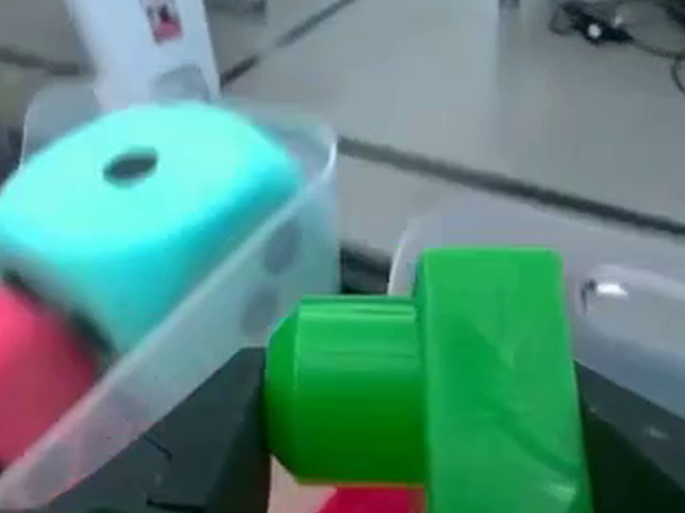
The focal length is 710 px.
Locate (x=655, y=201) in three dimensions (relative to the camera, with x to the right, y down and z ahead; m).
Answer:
(0.667, -0.118, 1.506)

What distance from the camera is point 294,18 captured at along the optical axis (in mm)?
2439

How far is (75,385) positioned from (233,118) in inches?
3.66

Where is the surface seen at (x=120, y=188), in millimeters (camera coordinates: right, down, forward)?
(-63, -19, 199)

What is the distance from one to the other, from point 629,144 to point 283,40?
1170 millimetres

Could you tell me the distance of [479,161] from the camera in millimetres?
1678

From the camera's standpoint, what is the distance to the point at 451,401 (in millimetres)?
84

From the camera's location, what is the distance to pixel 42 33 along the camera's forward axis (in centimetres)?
245.0

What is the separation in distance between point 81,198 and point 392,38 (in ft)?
7.09

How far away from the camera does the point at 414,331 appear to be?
0.09 m

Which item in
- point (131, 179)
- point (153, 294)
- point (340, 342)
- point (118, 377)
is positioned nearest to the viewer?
point (340, 342)

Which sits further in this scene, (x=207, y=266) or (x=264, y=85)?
(x=264, y=85)

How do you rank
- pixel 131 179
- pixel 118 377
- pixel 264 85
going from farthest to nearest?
1. pixel 264 85
2. pixel 131 179
3. pixel 118 377

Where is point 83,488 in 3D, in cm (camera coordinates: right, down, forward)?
(-2.4, 2.2, 6.6)

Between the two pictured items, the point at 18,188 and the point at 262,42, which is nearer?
the point at 18,188

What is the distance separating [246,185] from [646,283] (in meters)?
0.11

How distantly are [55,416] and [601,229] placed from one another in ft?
0.46

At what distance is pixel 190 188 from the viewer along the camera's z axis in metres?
0.20

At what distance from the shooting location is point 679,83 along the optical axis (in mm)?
1848

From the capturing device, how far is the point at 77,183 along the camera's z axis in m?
0.20

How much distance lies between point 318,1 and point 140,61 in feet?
2.58

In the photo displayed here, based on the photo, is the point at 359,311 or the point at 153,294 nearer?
the point at 359,311

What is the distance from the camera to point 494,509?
78mm
